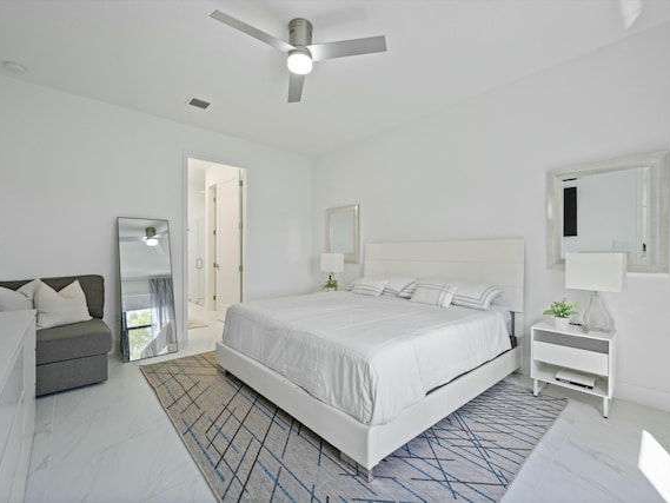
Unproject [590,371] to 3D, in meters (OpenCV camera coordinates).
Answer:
(1.90, 0.90, 2.39)

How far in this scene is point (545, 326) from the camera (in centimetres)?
264

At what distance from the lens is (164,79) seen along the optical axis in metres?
3.17

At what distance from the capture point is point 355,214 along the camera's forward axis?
493 cm

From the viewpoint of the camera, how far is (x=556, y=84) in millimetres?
2949

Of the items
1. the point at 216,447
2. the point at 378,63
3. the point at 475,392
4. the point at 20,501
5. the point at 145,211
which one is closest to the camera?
the point at 20,501

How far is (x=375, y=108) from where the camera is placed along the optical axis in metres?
3.80

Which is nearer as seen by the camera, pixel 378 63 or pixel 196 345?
pixel 378 63

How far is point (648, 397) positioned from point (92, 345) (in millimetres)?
4550

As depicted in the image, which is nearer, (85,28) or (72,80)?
(85,28)

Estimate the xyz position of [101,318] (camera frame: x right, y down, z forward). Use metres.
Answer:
(-2.48, 0.71, 3.43)

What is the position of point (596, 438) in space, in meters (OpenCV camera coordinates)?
(1.69, 1.21, 2.08)

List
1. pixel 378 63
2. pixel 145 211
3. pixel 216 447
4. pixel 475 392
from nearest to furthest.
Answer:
1. pixel 216 447
2. pixel 475 392
3. pixel 378 63
4. pixel 145 211

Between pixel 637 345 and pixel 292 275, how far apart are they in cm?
431

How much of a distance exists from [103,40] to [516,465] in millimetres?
4151

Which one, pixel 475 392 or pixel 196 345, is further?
pixel 196 345

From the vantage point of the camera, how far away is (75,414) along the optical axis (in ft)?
7.73

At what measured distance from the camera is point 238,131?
452 cm

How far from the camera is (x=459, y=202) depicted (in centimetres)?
368

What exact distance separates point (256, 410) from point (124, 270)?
8.07 ft

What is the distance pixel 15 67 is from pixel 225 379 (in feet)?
11.4

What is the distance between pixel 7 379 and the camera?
1.12 m

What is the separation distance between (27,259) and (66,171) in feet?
3.27
